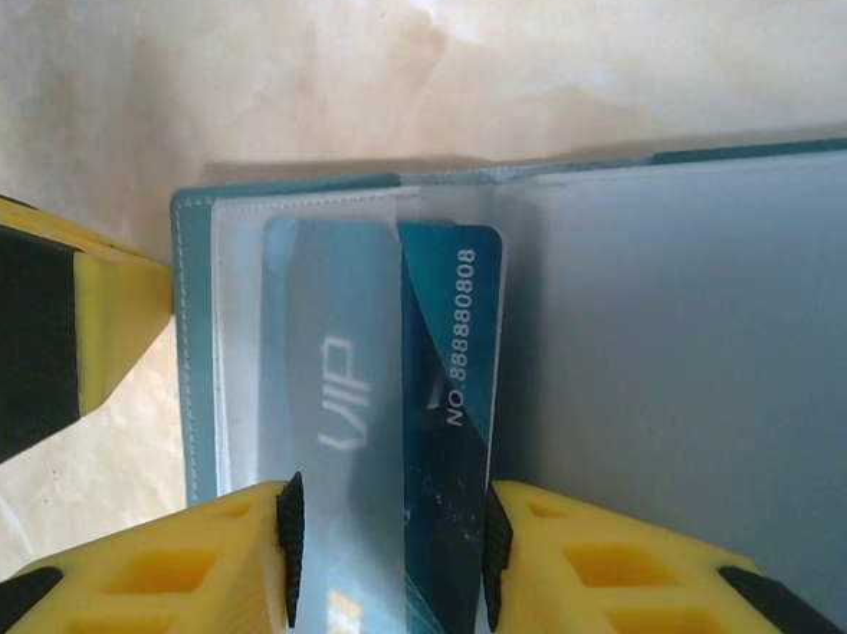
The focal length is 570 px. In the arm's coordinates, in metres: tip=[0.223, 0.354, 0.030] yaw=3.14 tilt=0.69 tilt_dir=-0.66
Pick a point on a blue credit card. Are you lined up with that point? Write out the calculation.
Blue credit card: at (447, 361)
Spot straight below the gripper: (401, 501)
Gap right in the image ≈ 0.010 m
Gap up in the image ≈ 0.025 m
Image right, in the arm's axes = (cos(yaw), sin(yaw)) = (cos(3.14), sin(3.14)) = (-1.000, 0.002)
Image up, in the arm's axes = (-sin(yaw), cos(yaw)) = (-0.002, -1.000)
Move = gap right × image right + gap up × image up = 0.010 × (-1.000, 0.002) + 0.025 × (-0.002, -1.000) = (-0.010, -0.025) m
Goal = tip + move = (0.223, 0.354) + (-0.010, -0.025) = (0.213, 0.329) m
Distance to move = √((-0.010)² + (-0.025)²) = 0.027 m
Lined up (within 0.02 m)? 0.027 ≥ 0.02, so no
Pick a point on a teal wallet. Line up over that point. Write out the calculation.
Teal wallet: at (190, 361)
Spot straight below the gripper: (401, 501)
Gap right in the image ≈ -0.058 m
Gap up in the image ≈ 0.019 m
Image right, in the arm's axes = (cos(yaw), sin(yaw)) = (cos(3.14), sin(3.14)) = (-1.000, 0.002)
Image up, in the arm's axes = (-sin(yaw), cos(yaw)) = (-0.002, -1.000)
Move = gap right × image right + gap up × image up = -0.058 × (-1.000, 0.002) + 0.019 × (-0.002, -1.000) = (0.058, -0.019) m
Goal = tip + move = (0.223, 0.354) + (0.058, -0.019) = (0.281, 0.335) m
Distance to move = √(0.058² + (-0.019)²) = 0.061 m
Lined up to begin with (within 0.02 m)? 0.061 ≥ 0.02, so no
